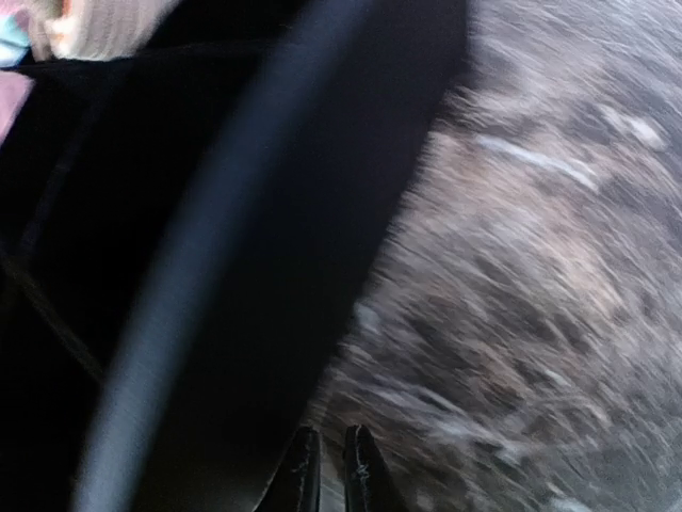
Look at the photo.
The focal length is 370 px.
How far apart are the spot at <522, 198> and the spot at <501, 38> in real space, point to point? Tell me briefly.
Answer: roughly 7.4cm
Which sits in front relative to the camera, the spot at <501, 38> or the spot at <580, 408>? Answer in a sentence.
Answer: I'd say the spot at <580, 408>.
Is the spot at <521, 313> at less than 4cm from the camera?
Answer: no
